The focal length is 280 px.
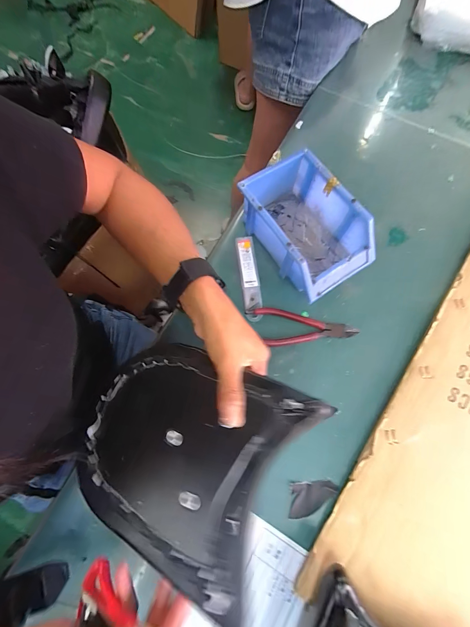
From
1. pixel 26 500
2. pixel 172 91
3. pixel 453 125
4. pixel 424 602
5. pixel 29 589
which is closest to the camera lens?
pixel 29 589

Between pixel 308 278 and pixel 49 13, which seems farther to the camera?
pixel 49 13

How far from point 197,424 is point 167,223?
0.229 meters

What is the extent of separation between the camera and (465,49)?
0.562m

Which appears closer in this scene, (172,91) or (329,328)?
(329,328)

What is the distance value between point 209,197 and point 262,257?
43.37 inches

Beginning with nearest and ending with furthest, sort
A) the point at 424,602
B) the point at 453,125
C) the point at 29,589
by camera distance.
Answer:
the point at 29,589 < the point at 424,602 < the point at 453,125

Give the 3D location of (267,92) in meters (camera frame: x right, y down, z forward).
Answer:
(0.066, -0.447, 0.574)

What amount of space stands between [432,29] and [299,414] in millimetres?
786

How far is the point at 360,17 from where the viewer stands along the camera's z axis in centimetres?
46.2

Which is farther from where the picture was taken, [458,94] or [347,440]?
[458,94]

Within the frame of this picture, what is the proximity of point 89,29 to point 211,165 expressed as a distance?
4.274 feet

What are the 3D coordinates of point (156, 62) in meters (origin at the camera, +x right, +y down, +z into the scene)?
(-0.444, -1.420, 1.605)

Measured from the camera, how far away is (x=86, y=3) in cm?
178.6

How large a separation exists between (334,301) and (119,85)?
6.094ft

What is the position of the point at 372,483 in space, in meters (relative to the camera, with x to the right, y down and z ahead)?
(0.162, 0.200, 0.333)

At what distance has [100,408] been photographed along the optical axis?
300 millimetres

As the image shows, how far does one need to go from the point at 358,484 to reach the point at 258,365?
0.627 feet

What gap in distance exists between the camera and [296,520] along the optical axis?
329 mm

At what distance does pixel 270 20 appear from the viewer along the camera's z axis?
511mm

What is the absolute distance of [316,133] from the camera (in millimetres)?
556

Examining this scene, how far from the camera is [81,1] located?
71.18 inches

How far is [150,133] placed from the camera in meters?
1.491
